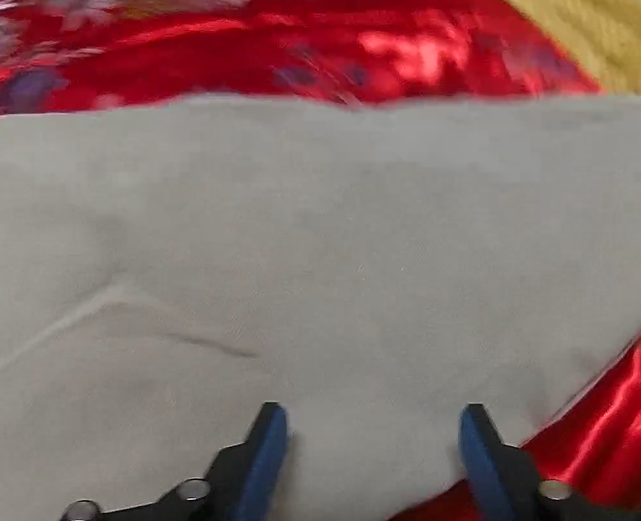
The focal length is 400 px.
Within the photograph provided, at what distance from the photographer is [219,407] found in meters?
0.120

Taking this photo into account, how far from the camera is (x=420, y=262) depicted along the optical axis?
6.32 inches

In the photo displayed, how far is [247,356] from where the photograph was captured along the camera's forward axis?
0.432 feet

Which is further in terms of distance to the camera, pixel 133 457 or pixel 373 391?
pixel 373 391

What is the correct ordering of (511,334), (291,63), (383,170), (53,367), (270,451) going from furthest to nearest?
(291,63)
(383,170)
(511,334)
(53,367)
(270,451)

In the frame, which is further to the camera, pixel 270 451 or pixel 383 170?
pixel 383 170

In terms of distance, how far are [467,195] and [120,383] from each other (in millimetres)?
170

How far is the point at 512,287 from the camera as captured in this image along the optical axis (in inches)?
6.20

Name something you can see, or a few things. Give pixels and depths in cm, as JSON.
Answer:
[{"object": "red satin bedspread", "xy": [427, 44], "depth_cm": 32.3}]

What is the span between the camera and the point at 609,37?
1.533 ft

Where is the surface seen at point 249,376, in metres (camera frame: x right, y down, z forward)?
(-0.024, 0.038, 0.128)

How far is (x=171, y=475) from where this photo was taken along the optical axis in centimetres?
10.5

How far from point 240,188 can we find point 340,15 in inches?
10.33

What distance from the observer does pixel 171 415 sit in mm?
116

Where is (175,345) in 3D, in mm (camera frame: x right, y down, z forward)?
(-51, 28, 128)

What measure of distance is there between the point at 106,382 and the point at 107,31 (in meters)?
0.291

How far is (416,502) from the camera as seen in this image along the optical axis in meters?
0.113

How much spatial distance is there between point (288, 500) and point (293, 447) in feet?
0.057
